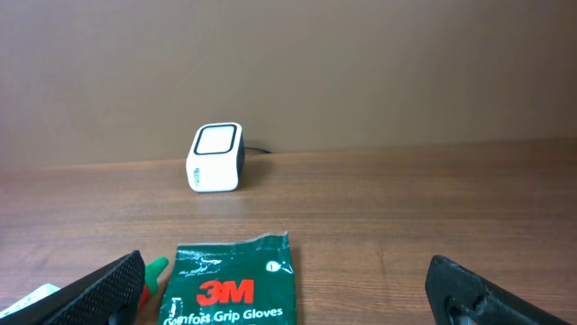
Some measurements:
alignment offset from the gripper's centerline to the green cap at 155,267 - left 14.8cm, then down 17.4cm
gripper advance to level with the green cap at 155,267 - 17.6cm
